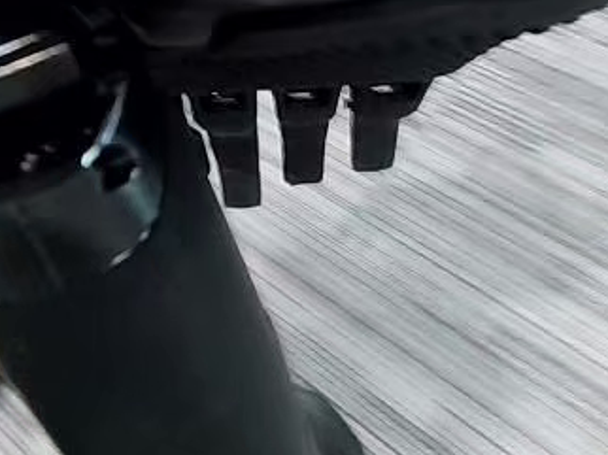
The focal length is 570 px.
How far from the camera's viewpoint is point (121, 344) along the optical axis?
0.068 metres

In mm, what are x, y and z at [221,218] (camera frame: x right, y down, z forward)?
(-11, -1, 77)

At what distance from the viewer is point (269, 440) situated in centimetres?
8.6

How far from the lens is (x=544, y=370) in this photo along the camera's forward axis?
1.901 feet

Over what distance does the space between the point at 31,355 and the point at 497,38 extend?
0.211 ft

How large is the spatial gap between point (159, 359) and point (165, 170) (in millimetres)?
24

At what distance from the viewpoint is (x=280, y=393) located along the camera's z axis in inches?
3.43

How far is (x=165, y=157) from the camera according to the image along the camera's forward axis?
0.211ft

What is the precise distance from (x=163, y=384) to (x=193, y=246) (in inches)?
0.74

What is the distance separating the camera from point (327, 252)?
646mm

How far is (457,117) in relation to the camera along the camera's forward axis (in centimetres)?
67.6

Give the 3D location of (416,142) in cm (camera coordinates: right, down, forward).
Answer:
(12.6, -9.8, 67.3)

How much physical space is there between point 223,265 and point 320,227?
1.906 ft

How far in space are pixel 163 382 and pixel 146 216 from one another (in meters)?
0.023

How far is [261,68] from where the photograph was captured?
6.6cm

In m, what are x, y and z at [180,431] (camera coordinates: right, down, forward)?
(-0.017, 0.028, 0.077)

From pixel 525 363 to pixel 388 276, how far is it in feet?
0.507

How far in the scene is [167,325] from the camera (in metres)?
0.069
